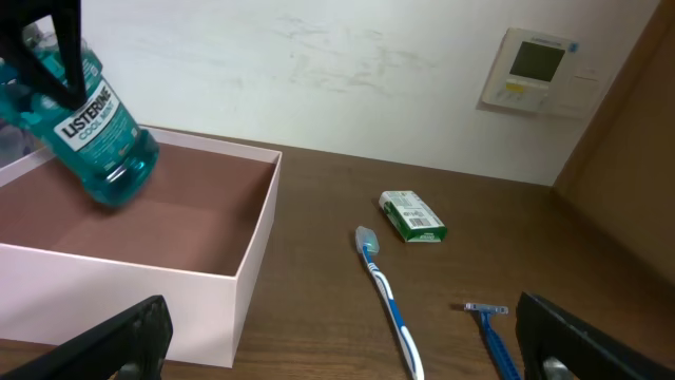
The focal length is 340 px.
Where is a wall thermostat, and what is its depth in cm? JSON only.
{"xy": [531, 83], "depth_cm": 59.6}
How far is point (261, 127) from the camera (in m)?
0.603
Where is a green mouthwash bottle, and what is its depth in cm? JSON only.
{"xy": [85, 128], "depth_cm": 26.5}
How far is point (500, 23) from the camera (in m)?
0.546
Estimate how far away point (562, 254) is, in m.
0.484
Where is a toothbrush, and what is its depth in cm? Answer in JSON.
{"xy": [366, 239], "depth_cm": 39.6}
